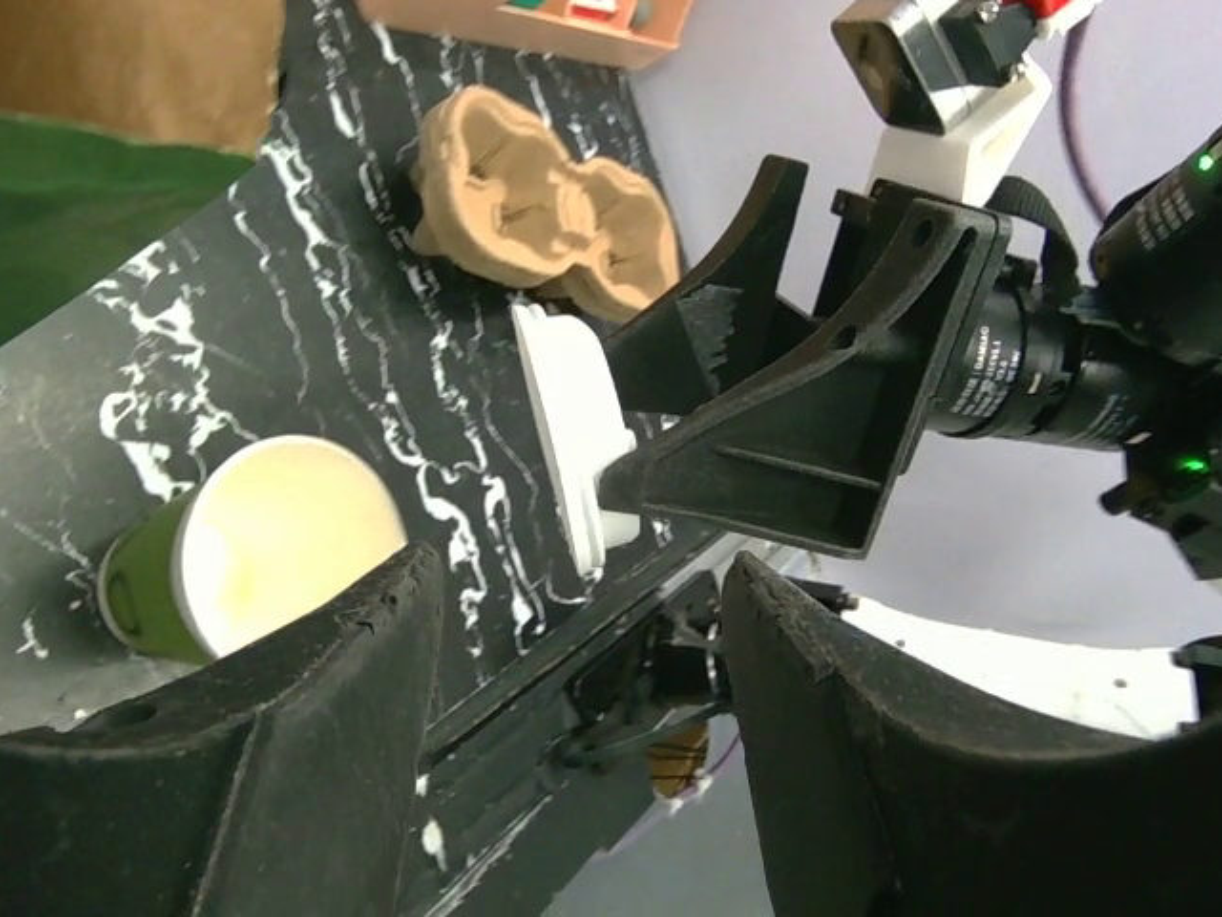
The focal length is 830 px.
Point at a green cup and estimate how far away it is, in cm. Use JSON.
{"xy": [260, 543], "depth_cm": 27.8}
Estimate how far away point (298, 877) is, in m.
0.078
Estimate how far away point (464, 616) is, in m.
0.486
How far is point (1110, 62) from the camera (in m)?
0.578
